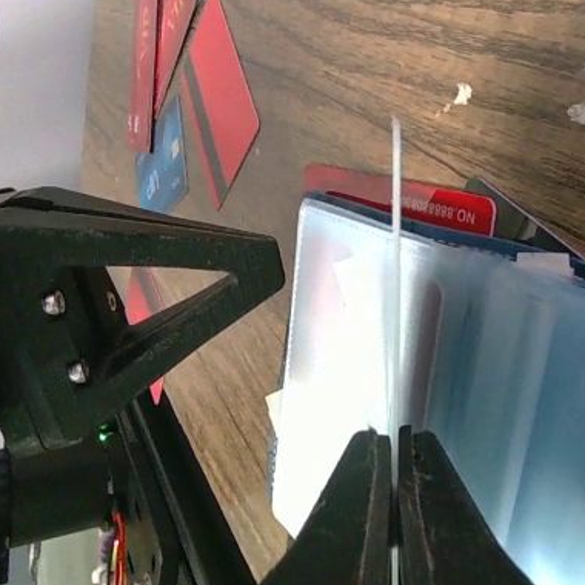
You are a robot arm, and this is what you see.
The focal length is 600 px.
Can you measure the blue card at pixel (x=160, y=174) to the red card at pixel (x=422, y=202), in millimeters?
223
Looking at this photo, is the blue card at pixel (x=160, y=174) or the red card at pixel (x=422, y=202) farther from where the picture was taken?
blue card
